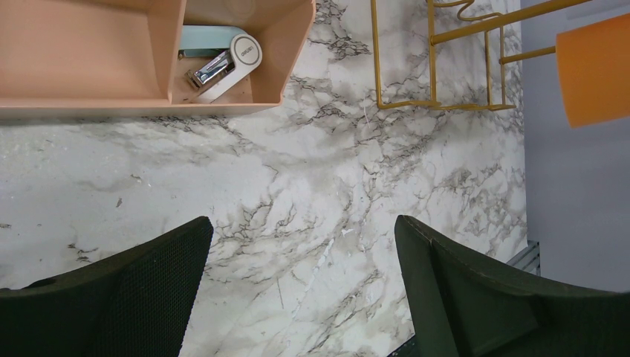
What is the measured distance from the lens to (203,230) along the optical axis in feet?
0.46

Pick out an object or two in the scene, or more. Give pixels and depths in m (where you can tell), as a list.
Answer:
- pale blue-and-white stapler [223,66]: 0.233 m
- gold wire wine glass rack [446,104]
- peach plastic lattice file organiser [156,52]: 0.192 m

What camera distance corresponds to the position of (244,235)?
273 millimetres

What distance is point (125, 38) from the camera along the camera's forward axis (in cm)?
18.8

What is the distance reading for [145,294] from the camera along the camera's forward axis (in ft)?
0.30

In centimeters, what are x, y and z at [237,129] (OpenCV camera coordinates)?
(-6.7, -4.4, 26.7)

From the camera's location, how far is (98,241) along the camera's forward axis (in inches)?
8.04

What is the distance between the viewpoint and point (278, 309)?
297 millimetres

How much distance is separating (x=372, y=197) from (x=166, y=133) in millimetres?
239

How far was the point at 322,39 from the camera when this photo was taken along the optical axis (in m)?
0.33

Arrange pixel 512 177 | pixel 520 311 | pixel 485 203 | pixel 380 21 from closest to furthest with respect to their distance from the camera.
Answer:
pixel 520 311 < pixel 380 21 < pixel 485 203 < pixel 512 177

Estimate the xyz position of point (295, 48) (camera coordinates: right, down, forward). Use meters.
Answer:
(-0.016, -0.092, 0.222)

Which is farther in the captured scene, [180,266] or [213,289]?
[213,289]

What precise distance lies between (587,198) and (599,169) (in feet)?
0.23

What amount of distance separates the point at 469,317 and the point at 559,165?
848 millimetres

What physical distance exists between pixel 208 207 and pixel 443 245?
7.70 inches

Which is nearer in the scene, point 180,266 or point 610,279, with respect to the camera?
point 180,266

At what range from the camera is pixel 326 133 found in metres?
0.33
